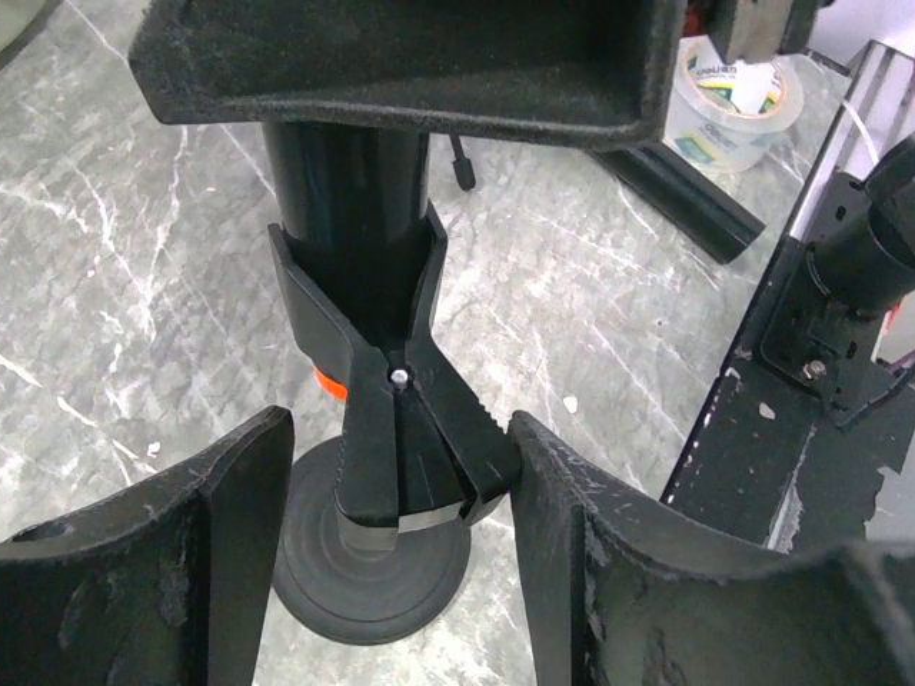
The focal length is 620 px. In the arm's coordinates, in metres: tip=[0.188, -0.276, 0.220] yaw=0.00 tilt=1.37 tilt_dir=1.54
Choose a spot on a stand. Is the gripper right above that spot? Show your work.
Stand: at (371, 570)
Where the gripper would land: (399, 419)
Gap right in the image ≈ 0.005 m, ignoring height (the point only appears left of the landing spot because of the viewpoint)
Gap up in the image ≈ -0.009 m
Image right, in the arm's axes = (cos(yaw), sin(yaw)) = (cos(0.00), sin(0.00)) = (1.000, 0.000)
Image up, in the arm's axes = (-sin(yaw), cos(yaw)) = (0.000, 1.000)
Move = gap right × image right + gap up × image up = 0.005 × (1.000, 0.000) + (-0.009) × (0.000, 1.000) = (0.005, -0.009) m
Goal = tip + move = (0.188, -0.276) + (0.005, -0.009) = (0.193, -0.285) m
Distance to move = √(0.005² + (-0.009)²) = 0.010 m
Lined up (within 0.02 m)? 0.010 < 0.02, so yes
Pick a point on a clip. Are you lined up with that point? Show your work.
Clip: at (392, 415)
Where the gripper would land: (399, 419)
Gap right in the image ≈ -0.003 m
Gap up in the image ≈ -0.008 m
Image right, in the arm's axes = (cos(yaw), sin(yaw)) = (cos(0.00), sin(0.00)) = (1.000, 0.000)
Image up, in the arm's axes = (-sin(yaw), cos(yaw)) = (0.000, 1.000)
Move = gap right × image right + gap up × image up = -0.003 × (1.000, 0.000) + (-0.008) × (0.000, 1.000) = (-0.003, -0.008) m
Goal = tip + move = (0.188, -0.276) + (-0.003, -0.008) = (0.185, -0.284) m
Distance to move = √((-0.003)² + (-0.008)²) = 0.009 m
Lined up (within 0.02 m)? 0.009 < 0.02, so yes
